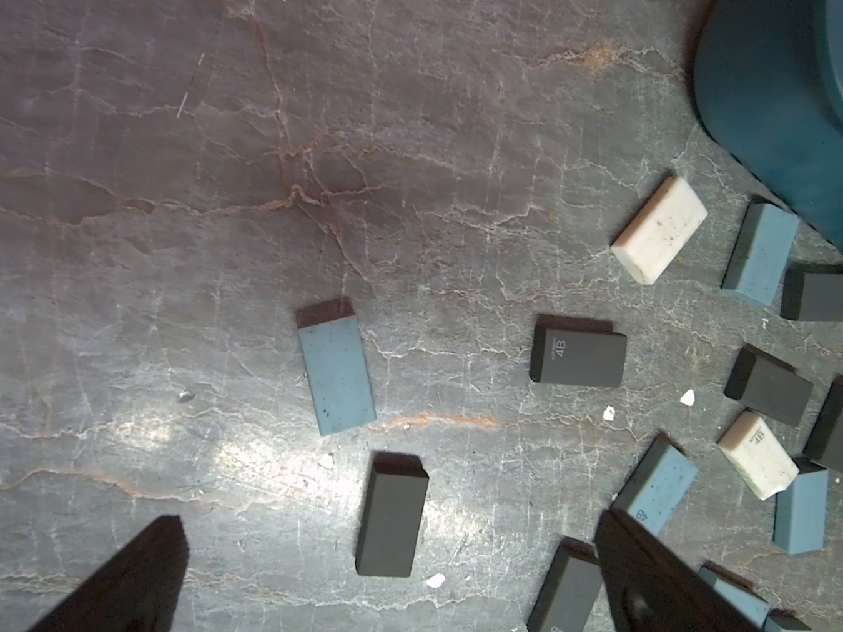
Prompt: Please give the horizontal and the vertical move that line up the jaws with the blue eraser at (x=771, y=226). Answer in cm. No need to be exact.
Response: 19 cm to the right and 2 cm up

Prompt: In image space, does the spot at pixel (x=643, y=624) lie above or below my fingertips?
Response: below

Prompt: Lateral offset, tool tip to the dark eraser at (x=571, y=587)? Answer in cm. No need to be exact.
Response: 9 cm to the right

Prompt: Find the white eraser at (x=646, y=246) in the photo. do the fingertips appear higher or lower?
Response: lower

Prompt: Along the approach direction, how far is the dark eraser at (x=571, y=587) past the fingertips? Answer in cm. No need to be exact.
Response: 6 cm

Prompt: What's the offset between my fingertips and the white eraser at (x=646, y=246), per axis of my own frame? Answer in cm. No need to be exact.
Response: 12 cm to the right, 2 cm up and 13 cm forward

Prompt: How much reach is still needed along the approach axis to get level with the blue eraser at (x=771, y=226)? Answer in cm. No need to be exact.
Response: 14 cm

